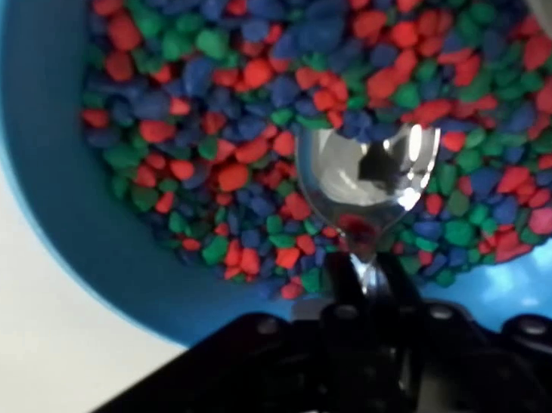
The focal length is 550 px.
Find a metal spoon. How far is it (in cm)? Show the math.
Location: (364, 180)
Edge pixels: (367, 144), (375, 292)
Apparent size = √((375 - 367)² + (292 - 144)²) = 148 px
Real size ≈ 4.3 cm
Depth = focal length × real size / apparent size = 550 × 4.3 / 148 = 16.0 cm
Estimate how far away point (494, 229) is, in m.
0.17
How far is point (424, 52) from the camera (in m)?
0.12
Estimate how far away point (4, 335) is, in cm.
26.5
